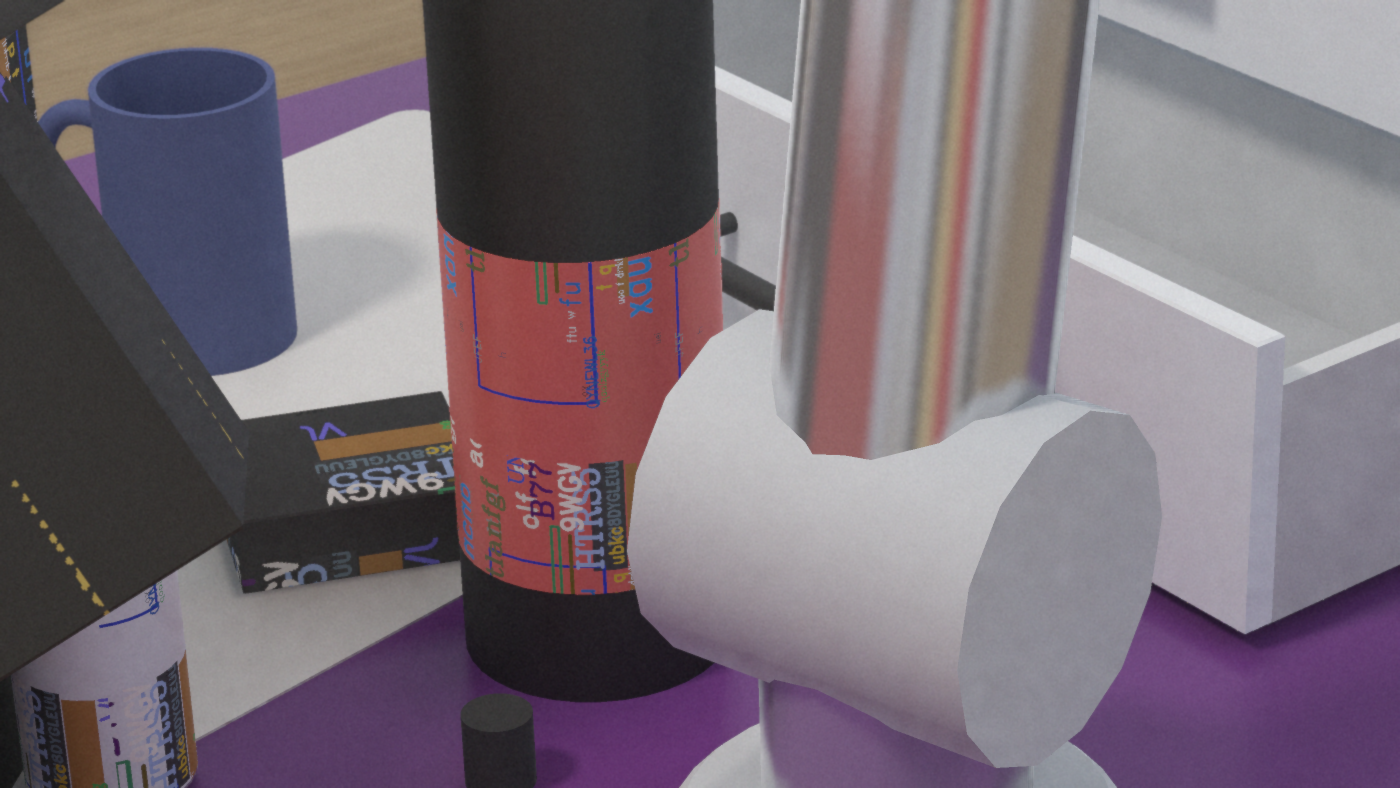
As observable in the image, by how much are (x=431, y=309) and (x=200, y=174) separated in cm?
12.4

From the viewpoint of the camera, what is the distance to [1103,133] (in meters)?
1.457

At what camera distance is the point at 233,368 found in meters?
1.391

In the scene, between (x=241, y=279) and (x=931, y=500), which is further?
(x=241, y=279)

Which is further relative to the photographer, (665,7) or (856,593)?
(665,7)

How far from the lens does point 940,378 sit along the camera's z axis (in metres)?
0.957

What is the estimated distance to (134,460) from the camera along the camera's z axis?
0.650 metres

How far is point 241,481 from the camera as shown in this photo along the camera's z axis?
26.74 inches

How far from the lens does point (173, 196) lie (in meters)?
1.355

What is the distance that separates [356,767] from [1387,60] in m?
0.424

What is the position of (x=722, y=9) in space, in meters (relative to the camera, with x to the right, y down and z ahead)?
(0.009, -0.160, 1.534)

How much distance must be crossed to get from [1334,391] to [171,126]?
44.1 cm

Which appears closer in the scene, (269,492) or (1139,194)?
(269,492)

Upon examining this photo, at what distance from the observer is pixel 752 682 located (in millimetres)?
1184

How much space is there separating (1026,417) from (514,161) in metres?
0.205

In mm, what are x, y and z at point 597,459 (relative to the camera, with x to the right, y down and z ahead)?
(-32, 20, 1136)

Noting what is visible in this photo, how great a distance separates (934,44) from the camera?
0.928 metres
